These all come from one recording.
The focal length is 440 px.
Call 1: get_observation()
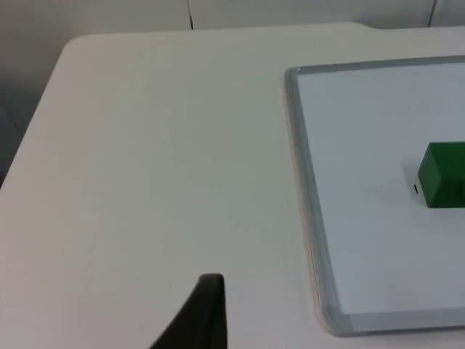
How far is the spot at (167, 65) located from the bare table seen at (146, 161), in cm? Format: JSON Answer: {"answer_cm": 19.9}
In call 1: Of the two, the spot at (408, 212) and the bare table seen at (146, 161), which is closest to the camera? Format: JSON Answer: {"answer": "spot at (408, 212)"}
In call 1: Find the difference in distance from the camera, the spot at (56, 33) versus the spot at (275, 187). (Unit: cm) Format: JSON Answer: {"answer_cm": 23.7}
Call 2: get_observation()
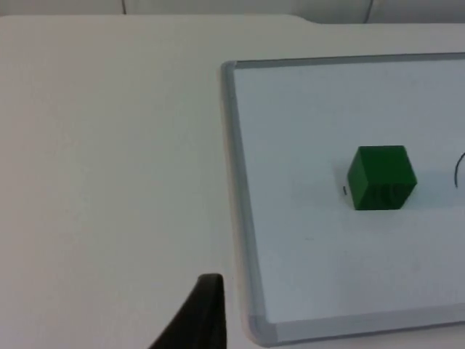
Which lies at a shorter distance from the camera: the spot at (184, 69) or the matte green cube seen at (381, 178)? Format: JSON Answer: {"answer": "matte green cube seen at (381, 178)"}
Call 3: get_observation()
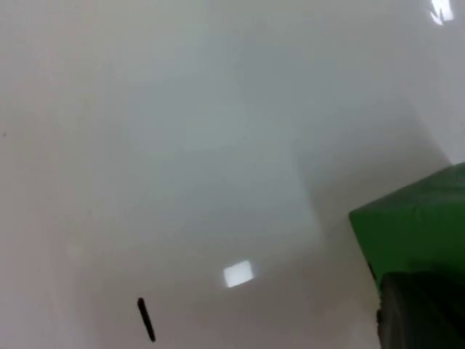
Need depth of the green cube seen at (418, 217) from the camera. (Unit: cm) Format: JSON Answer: {"answer_cm": 11.3}
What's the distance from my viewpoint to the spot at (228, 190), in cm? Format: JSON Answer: {"answer_cm": 14.0}
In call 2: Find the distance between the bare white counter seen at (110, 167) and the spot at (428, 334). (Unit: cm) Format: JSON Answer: {"answer_cm": 36.1}
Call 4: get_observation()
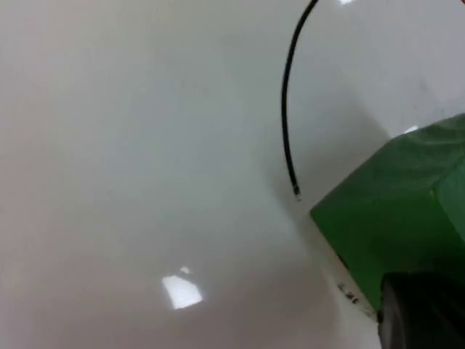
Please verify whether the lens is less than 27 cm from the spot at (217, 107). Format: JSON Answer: {"answer": true}
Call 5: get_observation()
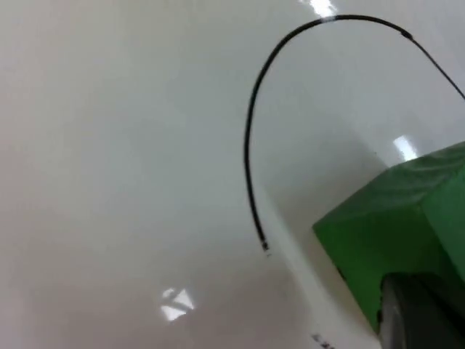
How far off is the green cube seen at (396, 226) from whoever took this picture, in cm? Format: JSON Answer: {"answer_cm": 12.2}
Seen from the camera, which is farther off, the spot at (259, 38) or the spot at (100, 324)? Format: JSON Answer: {"answer": "spot at (259, 38)"}
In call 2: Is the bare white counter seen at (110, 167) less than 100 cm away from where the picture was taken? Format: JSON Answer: {"answer": true}
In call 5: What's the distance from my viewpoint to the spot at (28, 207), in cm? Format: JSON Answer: {"answer_cm": 13.1}
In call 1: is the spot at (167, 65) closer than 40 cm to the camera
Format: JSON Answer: {"answer": false}
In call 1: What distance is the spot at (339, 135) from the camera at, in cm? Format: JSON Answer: {"answer_cm": 55.2}
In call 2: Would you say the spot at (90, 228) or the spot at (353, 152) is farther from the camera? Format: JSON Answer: {"answer": "spot at (353, 152)"}
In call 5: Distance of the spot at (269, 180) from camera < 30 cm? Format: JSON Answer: {"answer": true}
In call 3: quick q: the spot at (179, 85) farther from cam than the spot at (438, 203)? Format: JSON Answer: {"answer": true}
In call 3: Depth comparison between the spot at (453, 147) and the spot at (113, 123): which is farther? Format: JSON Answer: {"answer": "spot at (453, 147)"}
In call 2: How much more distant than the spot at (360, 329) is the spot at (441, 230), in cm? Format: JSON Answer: {"answer_cm": 6.8}
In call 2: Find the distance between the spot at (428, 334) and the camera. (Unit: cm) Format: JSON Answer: {"answer_cm": 40.0}
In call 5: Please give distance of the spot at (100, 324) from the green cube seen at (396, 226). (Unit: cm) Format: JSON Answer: {"answer_cm": 8.8}
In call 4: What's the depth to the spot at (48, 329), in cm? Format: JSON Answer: {"answer_cm": 11.5}
